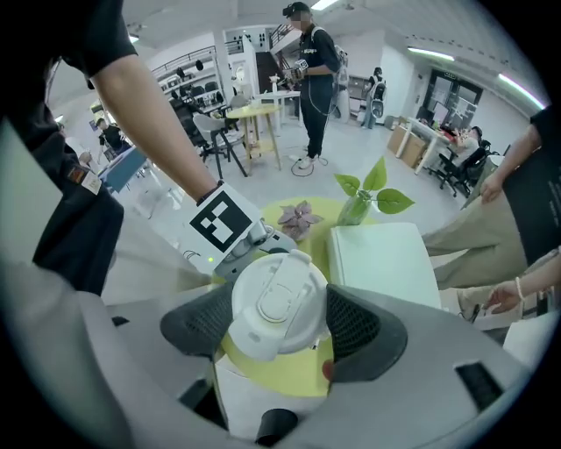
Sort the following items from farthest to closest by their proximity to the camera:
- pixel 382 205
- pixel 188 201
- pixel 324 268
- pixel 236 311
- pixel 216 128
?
pixel 188 201 > pixel 216 128 > pixel 324 268 > pixel 382 205 > pixel 236 311

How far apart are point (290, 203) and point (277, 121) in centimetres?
273.7

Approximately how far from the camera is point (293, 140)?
7.213 ft

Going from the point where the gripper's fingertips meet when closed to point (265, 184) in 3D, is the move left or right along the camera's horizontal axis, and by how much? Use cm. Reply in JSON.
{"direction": "left", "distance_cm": 18.2}

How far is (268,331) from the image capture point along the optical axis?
7.6cm

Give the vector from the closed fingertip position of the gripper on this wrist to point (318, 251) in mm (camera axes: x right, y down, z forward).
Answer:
(100, 24, 208)

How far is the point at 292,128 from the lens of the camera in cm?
260.5

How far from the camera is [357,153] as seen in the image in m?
1.885

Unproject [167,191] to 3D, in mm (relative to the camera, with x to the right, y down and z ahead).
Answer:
(-1839, -466, 1739)

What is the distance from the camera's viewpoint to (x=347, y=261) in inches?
9.48

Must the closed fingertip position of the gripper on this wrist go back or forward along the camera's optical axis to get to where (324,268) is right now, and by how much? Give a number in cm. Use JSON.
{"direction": "forward", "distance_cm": 18.7}

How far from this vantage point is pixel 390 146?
1.947 m

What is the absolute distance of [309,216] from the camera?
30.4 centimetres

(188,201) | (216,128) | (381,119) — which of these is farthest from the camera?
(381,119)

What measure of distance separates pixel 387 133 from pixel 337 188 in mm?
3060

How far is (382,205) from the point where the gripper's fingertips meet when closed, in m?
0.243

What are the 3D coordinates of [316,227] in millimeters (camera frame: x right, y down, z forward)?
(97, 20, 349)

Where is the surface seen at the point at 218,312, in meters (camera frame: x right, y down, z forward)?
(-0.040, 0.060, 0.070)

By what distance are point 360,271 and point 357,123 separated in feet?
14.112

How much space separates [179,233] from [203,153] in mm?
1511

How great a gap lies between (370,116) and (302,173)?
9.964 feet

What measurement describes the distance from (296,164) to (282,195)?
63.5cm

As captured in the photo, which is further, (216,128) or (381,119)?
(381,119)

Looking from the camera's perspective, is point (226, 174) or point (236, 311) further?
point (226, 174)

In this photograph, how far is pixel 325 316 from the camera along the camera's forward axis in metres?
0.083

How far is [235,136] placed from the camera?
4.416 feet

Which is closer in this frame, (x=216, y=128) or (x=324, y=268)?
(x=324, y=268)
